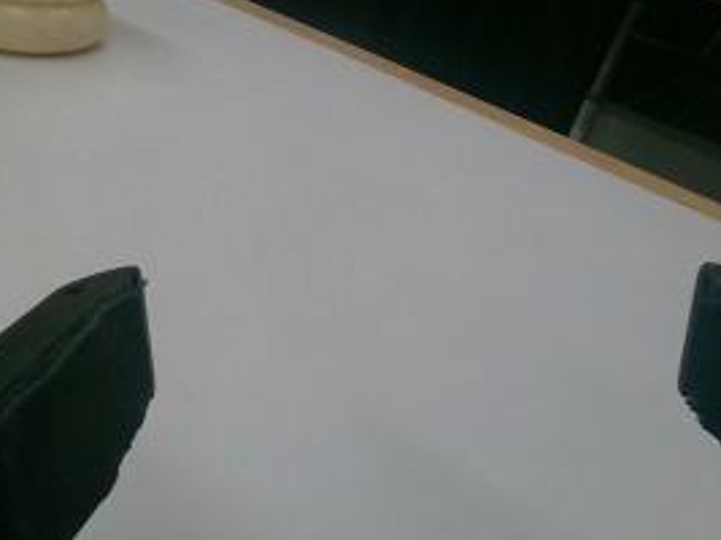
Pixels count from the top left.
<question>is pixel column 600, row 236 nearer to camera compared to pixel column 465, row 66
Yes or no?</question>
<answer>Yes.</answer>
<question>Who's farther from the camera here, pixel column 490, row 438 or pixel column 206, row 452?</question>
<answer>Pixel column 490, row 438.</answer>
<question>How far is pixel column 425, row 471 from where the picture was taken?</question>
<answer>Roughly 19.0 centimeters.</answer>
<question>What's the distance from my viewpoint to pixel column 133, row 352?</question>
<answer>Roughly 8.4 centimeters.</answer>
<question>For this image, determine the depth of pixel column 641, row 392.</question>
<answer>Roughly 24.4 centimeters.</answer>
